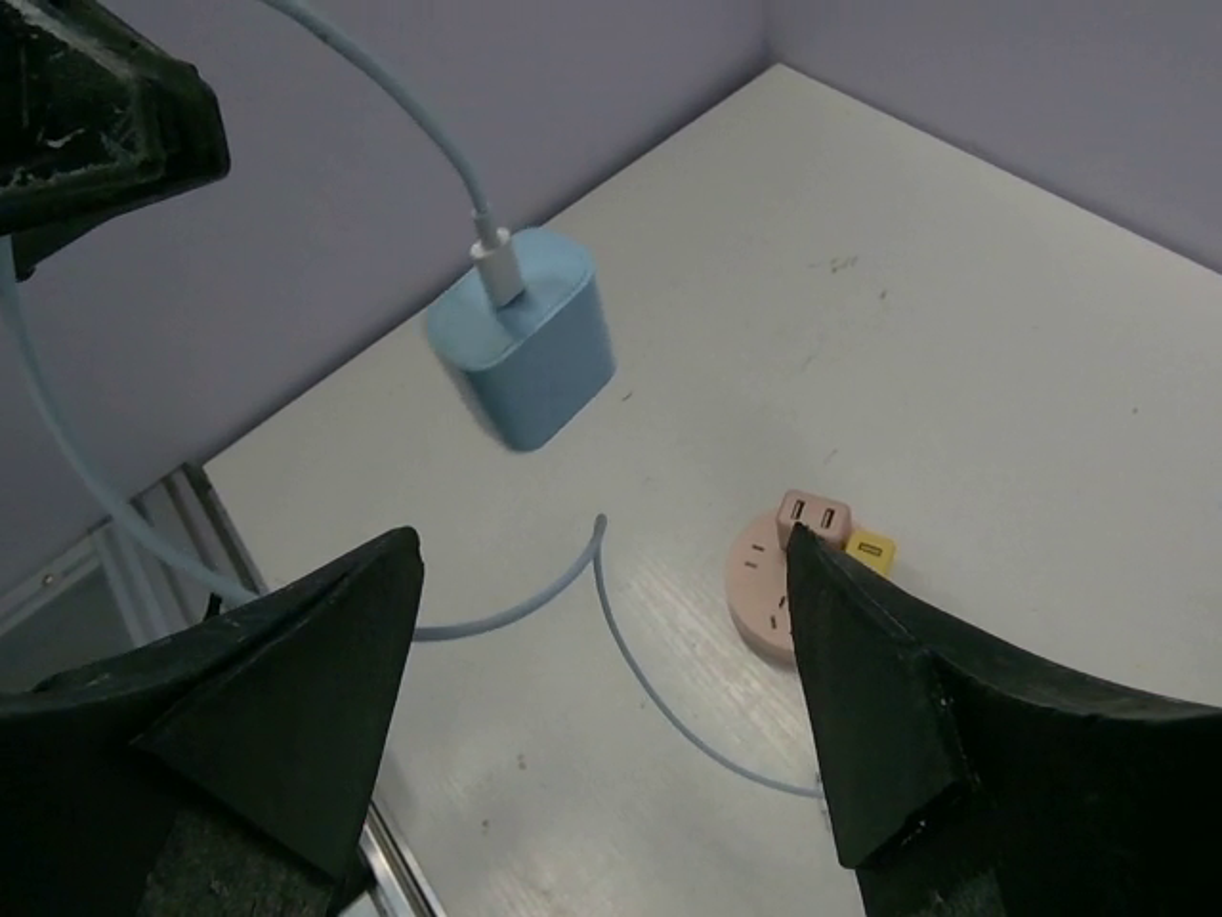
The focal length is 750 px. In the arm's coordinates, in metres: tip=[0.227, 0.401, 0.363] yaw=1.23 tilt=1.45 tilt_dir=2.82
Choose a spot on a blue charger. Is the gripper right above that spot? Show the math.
Blue charger: at (531, 358)
Where the gripper would land: (740, 805)
Error right in the picture ≈ -0.016 m
Error up in the picture ≈ 0.048 m
Picture right, in the arm's axes = (cos(yaw), sin(yaw)) = (cos(1.23), sin(1.23)) = (0.334, 0.942)
Picture up, in the arm's axes = (-sin(yaw), cos(yaw)) = (-0.942, 0.334)
Move = error right × picture right + error up × picture up = -0.016 × (0.334, 0.942) + 0.048 × (-0.942, 0.334) = (-0.051, 0.001) m
Target = tip + move = (0.227, 0.401) + (-0.051, 0.001) = (0.176, 0.402) m
Distance to move = √((-0.051)² + 0.001²) = 0.051 m
Lined up (within 0.02 m)? 0.051 ≥ 0.02, so no
